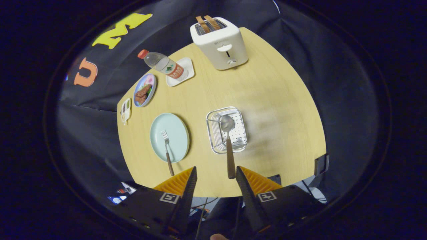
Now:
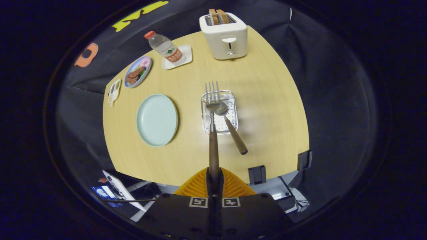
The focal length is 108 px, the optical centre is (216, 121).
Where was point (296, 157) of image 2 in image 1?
[312, 163]
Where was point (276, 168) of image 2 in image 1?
[292, 176]
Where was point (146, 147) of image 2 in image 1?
[162, 163]
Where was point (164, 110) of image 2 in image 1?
[176, 127]
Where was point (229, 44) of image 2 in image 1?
[226, 52]
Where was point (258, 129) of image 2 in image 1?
[271, 139]
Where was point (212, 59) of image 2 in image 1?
[215, 71]
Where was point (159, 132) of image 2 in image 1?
[173, 149]
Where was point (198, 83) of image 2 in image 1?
[205, 97]
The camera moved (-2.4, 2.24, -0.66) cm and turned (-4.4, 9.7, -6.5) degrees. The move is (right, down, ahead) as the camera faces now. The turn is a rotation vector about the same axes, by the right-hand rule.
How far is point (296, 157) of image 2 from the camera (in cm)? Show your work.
Match in image 1: (312, 163)
Lens distortion: too large to triangulate
Depth by eye ≈ 26.1 cm
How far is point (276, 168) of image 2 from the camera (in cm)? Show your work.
Match in image 1: (292, 176)
Lens distortion: too large to triangulate
Depth by eye ≈ 27.1 cm
